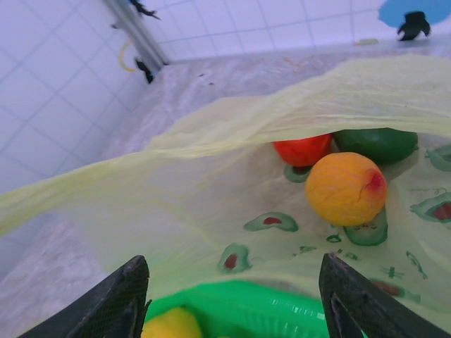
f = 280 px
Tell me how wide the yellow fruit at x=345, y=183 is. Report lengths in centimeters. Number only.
6.8
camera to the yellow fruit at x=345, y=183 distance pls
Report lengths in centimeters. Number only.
24.0
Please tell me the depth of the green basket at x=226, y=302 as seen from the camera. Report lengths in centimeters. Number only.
20.1
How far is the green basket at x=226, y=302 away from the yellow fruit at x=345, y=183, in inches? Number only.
5.5
